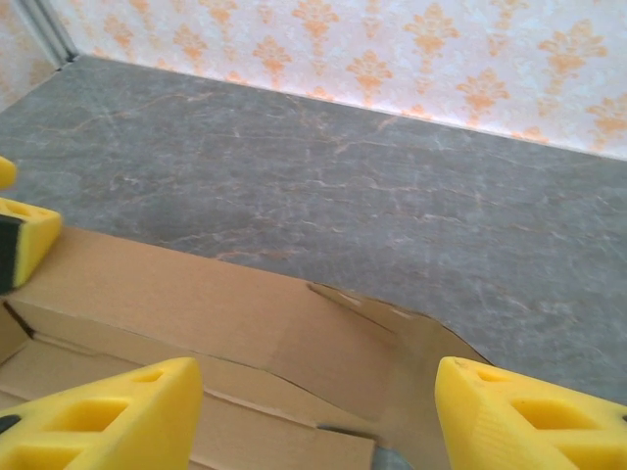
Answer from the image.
In the comparison between the spot at pixel (x=251, y=117) and the spot at pixel (x=340, y=238), the closer to the camera is the spot at pixel (x=340, y=238).
Between the spot at pixel (x=579, y=71) and the spot at pixel (x=340, y=238), the distance is 12 in.
The z-distance from the camera to the spot at pixel (x=366, y=247) is 15 in.
Straight-line distance, the spot at pixel (x=366, y=247) to the spot at pixel (x=339, y=371): 9 in.
